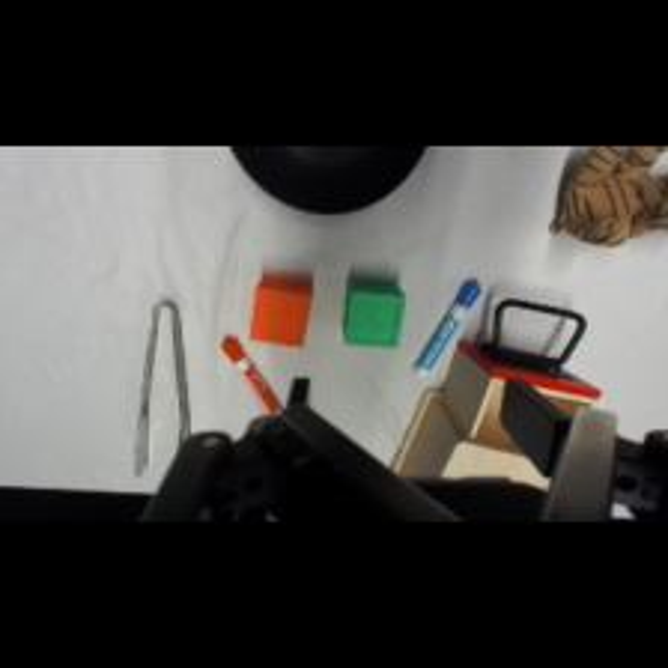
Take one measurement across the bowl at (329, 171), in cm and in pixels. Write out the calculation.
Actual size ≈ 12.9 cm
Opposite edges: (255, 181), (407, 177)
Apparent size = √((407 − 255)² + (181 − 177)²) = 152 px
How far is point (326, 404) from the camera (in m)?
0.459
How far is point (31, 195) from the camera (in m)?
0.354
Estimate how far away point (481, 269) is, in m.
0.403
